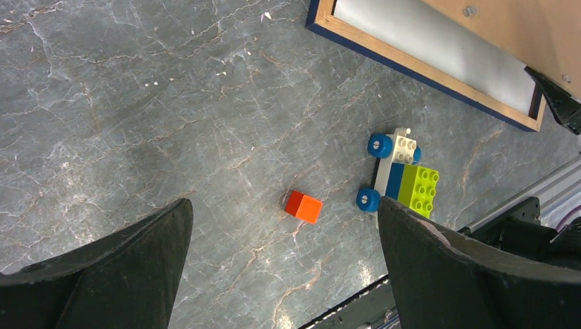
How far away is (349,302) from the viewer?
1.289 ft

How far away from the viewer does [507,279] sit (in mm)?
61

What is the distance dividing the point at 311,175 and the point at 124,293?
27.3 cm

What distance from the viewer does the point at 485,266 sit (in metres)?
0.071

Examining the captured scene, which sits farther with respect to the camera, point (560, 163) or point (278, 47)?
point (560, 163)

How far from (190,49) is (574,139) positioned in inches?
28.07

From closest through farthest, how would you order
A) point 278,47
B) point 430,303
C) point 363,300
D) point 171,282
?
1. point 430,303
2. point 171,282
3. point 278,47
4. point 363,300

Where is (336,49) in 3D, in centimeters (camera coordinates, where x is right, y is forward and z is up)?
(5.0, 34.7, 12.4)

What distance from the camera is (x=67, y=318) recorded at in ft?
0.209

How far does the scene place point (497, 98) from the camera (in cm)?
47.8

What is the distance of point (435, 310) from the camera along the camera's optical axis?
0.091 metres

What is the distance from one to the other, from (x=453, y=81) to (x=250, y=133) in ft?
0.902

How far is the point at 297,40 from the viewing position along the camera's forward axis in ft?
1.064

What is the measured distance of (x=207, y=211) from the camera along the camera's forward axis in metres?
0.301

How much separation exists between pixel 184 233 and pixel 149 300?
3.7cm

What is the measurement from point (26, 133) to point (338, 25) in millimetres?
285

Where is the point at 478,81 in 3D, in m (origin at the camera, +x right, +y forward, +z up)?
(0.267, 0.455, 0.118)

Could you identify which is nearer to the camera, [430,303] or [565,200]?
[430,303]

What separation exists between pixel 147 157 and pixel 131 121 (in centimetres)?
3.3

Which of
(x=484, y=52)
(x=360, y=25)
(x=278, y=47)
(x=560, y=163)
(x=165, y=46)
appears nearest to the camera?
(x=165, y=46)

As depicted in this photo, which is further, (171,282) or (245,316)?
(245,316)

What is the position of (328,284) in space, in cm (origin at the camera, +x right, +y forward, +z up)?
(4.4, 37.5, -14.0)

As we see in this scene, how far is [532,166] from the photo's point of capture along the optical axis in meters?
0.550
